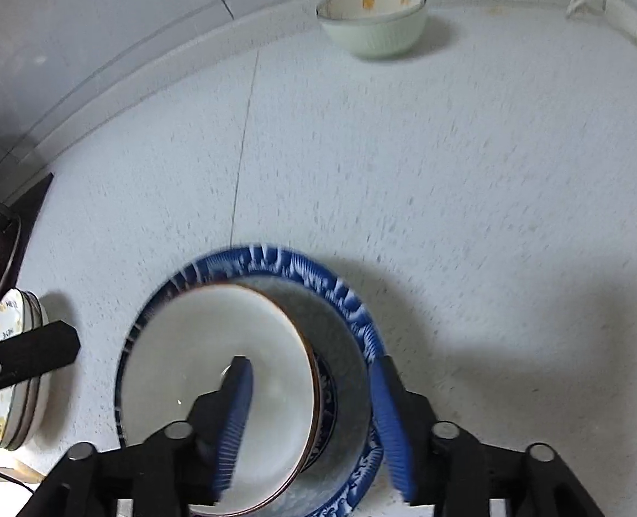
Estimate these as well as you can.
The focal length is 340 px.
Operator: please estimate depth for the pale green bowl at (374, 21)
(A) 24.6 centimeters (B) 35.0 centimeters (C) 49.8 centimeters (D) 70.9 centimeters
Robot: A
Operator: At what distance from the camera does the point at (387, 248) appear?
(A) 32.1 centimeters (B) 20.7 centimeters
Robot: B
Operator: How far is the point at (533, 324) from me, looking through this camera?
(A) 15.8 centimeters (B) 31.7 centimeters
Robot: A
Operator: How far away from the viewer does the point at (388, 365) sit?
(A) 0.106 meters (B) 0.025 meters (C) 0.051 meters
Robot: A
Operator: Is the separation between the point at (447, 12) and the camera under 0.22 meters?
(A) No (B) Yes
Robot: A
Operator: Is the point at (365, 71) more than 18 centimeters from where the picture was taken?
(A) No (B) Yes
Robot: B
